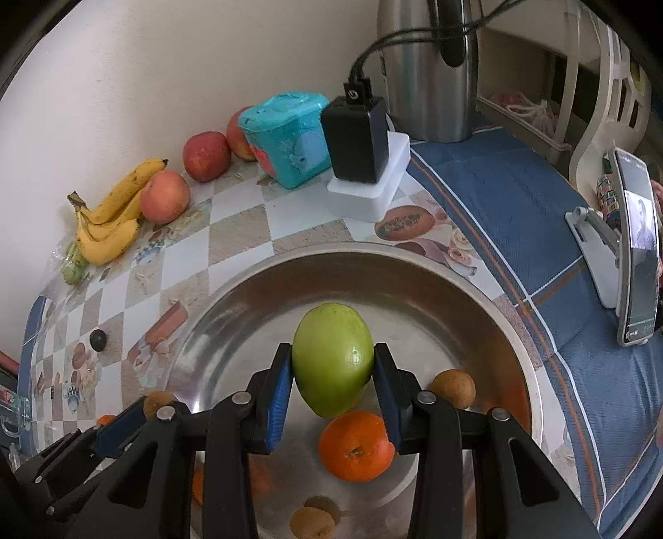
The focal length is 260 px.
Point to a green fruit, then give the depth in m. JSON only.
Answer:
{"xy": [332, 359], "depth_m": 0.099}

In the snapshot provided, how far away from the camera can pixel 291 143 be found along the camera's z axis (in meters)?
0.208

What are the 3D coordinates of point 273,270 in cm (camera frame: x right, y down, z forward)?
(-3.8, -1.0, 16.6)

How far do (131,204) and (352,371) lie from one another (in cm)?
38.5

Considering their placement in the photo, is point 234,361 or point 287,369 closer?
point 287,369

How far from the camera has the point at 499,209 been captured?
191 millimetres

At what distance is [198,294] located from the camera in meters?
0.207

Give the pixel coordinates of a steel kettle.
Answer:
[431, 75]

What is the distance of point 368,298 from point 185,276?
178 millimetres

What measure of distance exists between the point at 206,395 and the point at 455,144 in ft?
1.191

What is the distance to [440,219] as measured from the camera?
7.77 inches

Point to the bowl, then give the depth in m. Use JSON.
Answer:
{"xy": [414, 265], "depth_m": 0.145}

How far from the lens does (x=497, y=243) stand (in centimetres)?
17.5

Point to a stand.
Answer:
(598, 269)

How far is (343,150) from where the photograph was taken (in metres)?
0.170

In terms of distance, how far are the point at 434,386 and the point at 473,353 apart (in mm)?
32

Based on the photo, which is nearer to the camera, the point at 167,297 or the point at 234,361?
the point at 234,361

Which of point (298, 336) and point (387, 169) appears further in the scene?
point (387, 169)

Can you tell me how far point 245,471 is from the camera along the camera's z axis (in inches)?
1.95

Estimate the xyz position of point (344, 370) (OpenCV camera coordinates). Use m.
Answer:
(0.006, 0.034, 0.099)

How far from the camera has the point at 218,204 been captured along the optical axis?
10.62 inches
